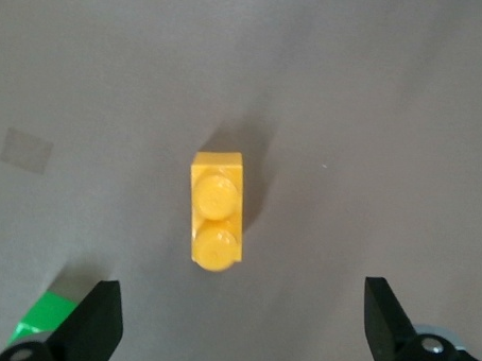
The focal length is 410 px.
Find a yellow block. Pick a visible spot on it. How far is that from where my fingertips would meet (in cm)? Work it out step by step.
Where the fingertips would meet: at (245, 287), depth ≈ 16.4 cm
Yellow block: at (217, 172), depth ≈ 24.7 cm
Ahead = object depth - fingertip depth = 24.7 - 16.4 = 8.3 cm
Right of the fingertips ≈ -2.2 cm
Down from the fingertips ≈ -3.8 cm
Distance = sqrt(ahead^2 + right^2 + down^2) = sqrt(8.3^2 + (-2.2)^2 + (-3.8)^2) = 9.4 cm
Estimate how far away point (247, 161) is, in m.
0.286
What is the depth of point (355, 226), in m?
0.301
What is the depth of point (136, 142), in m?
0.277
